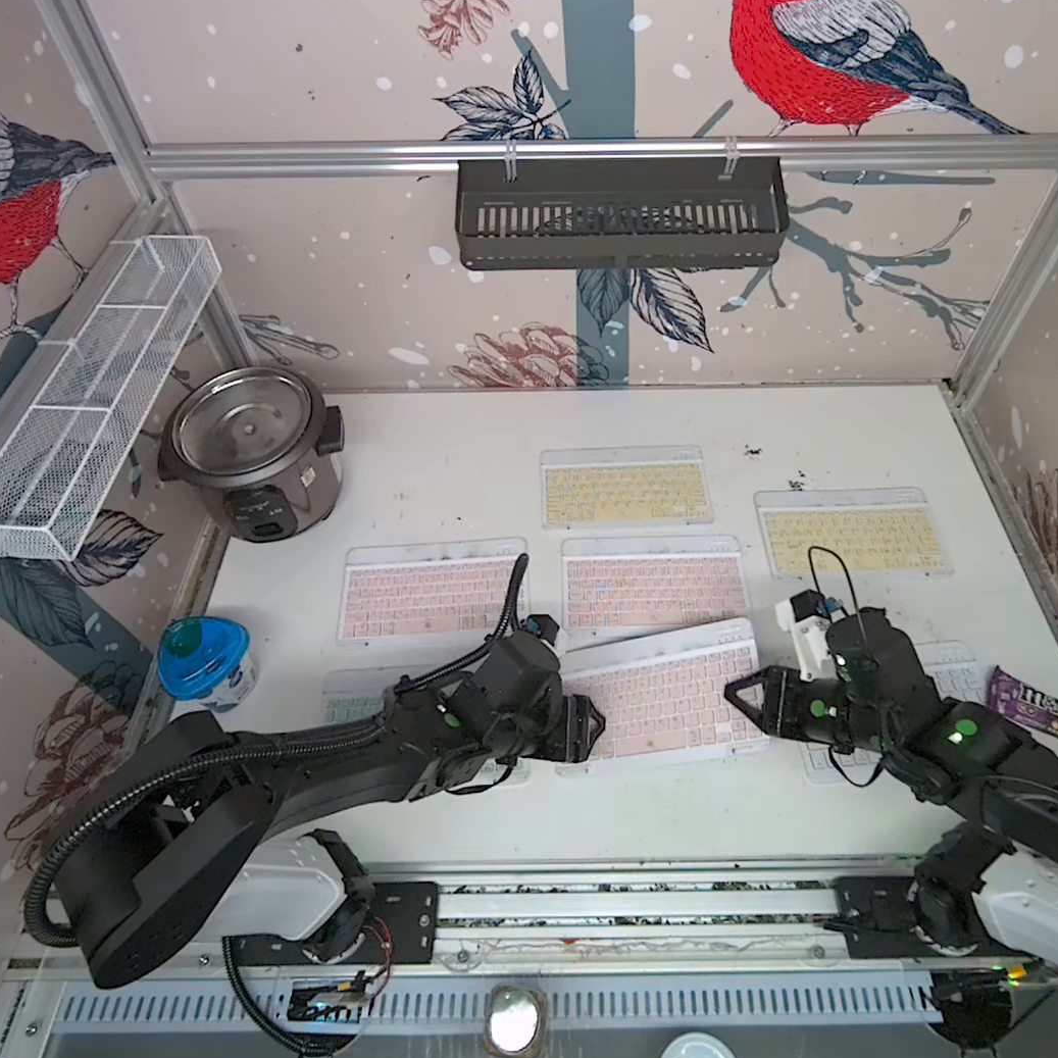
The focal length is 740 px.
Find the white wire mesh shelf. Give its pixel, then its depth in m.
(151, 290), 0.926 m
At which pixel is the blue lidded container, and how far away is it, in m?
(200, 657), 0.839 m
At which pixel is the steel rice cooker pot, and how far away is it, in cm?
(270, 462), 91.8 cm
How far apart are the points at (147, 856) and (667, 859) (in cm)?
54.3
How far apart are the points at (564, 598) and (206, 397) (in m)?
0.552
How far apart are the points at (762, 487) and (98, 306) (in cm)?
88.7
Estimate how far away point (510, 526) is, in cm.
106.9
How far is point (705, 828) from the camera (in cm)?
82.0
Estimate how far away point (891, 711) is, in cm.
61.9
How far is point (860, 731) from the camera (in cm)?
66.7
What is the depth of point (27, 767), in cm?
76.4
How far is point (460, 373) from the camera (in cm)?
125.9
